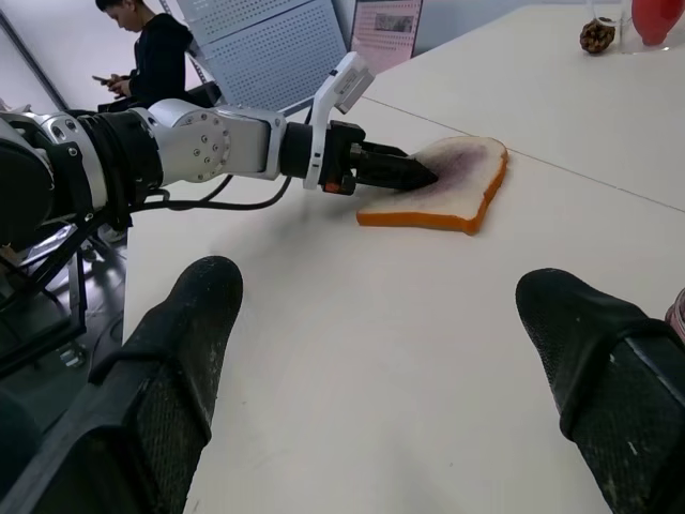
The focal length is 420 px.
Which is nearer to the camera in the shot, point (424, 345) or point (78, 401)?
point (78, 401)

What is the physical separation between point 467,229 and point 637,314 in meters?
0.265

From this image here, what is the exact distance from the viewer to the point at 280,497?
0.214m

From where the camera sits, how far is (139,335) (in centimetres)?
7.1

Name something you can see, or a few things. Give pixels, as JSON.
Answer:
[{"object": "person", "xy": [150, 54]}]

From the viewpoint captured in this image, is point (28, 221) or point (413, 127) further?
point (413, 127)

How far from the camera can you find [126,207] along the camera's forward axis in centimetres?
31.1

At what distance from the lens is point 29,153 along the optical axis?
0.806 ft

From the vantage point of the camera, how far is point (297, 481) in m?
0.218

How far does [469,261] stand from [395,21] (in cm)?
93.5

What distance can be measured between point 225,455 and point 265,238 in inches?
8.68

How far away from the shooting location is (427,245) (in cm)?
33.6

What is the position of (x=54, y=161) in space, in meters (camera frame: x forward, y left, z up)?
(0.267, 0.183, 0.062)

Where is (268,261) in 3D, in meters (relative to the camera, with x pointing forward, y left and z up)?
(0.384, 0.064, -0.005)

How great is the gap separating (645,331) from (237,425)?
0.787ft

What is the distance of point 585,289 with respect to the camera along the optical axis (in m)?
0.084

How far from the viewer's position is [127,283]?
43.7 centimetres

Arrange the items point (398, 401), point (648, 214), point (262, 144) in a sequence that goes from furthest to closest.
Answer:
point (262, 144) → point (648, 214) → point (398, 401)
